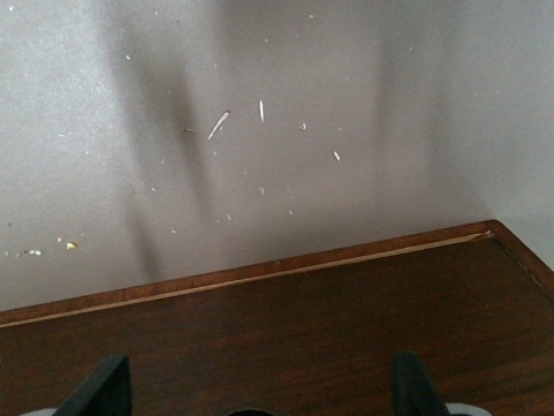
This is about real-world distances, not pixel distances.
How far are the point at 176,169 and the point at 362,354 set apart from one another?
129 millimetres

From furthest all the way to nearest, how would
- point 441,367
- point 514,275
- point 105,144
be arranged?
1. point 514,275
2. point 105,144
3. point 441,367

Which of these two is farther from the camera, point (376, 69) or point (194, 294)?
point (194, 294)

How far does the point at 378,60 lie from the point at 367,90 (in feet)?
0.050

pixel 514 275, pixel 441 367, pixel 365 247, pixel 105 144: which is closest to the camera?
pixel 441 367

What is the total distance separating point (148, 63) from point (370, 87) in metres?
0.108

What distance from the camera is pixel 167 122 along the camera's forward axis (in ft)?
0.716

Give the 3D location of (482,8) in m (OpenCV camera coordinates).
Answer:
(0.100, -0.097, 0.212)

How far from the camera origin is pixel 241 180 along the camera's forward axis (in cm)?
24.0

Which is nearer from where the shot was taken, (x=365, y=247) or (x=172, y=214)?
(x=172, y=214)

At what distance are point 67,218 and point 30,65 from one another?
7.9 centimetres

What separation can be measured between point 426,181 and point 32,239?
0.220 m

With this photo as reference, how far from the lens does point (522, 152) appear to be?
25.7 centimetres

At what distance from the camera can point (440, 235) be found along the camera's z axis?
274 mm

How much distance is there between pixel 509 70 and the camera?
230mm

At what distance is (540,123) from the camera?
0.249 metres

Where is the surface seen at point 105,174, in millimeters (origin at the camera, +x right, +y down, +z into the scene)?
(-86, -17, 227)

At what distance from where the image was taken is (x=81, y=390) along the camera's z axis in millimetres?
129

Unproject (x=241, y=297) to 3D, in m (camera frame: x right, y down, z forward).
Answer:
(-0.020, 0.050, 0.250)

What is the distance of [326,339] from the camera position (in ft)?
0.715

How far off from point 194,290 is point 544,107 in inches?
8.83

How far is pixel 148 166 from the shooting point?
0.228 metres
